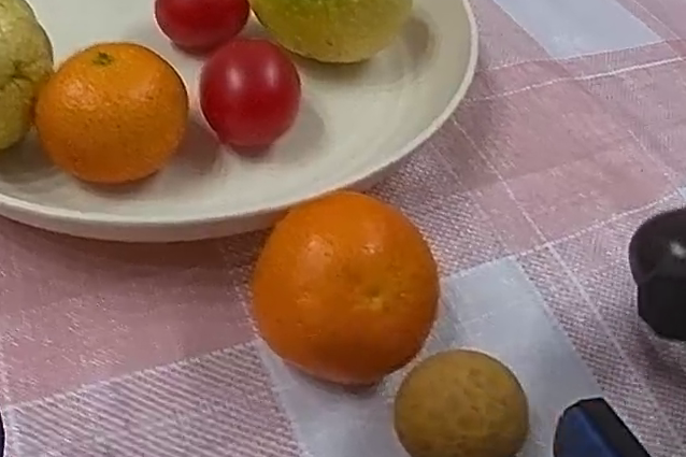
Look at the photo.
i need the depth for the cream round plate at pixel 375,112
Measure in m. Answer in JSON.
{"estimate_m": 0.236}
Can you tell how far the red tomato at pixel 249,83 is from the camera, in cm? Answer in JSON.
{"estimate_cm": 20.4}
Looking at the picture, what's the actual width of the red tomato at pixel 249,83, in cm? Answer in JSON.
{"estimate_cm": 3.2}
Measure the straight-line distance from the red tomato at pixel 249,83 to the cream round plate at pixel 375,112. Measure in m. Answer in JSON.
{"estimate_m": 0.055}
